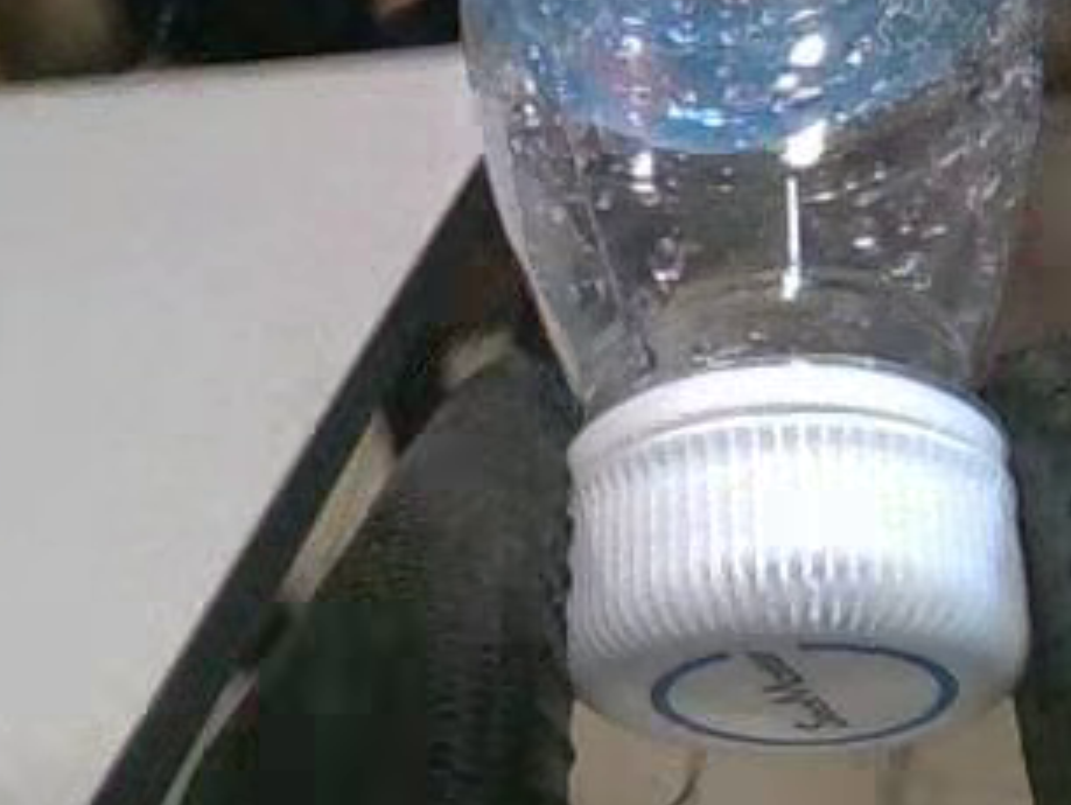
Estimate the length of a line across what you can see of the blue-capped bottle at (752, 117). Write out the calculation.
Physical span ≈ 4.3 cm
Edge pixels: (488, 117), (1034, 117)
Span in the image = 1034 - 488 = 546 px
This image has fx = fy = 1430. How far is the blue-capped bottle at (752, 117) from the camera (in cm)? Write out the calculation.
Distance from the camera = focal length · physical span / span in the image = 1430 · 4.3 / 546 = 11.3 cm
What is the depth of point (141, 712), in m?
0.260
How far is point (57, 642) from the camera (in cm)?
28.1
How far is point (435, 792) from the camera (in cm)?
6.3
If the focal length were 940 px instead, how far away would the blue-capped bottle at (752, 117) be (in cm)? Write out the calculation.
Distance from the camera = focal length · physical span / span in the image = 940 · 4.3 / 546 = 7.4 cm
